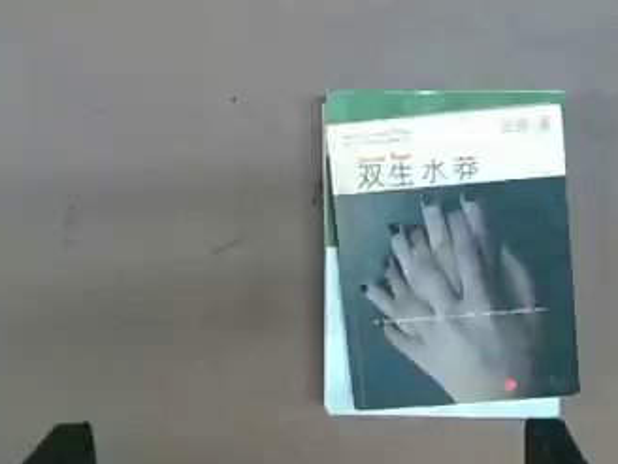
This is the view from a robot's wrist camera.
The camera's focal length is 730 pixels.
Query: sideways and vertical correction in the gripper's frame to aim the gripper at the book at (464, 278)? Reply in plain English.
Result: Shift 8.4 centimetres right and 6.7 centimetres down.
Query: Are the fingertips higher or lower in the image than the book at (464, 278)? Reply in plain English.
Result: In the image, the fingertips appear lower than the book at (464, 278).
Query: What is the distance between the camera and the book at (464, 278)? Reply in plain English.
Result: About 52.3 centimetres.
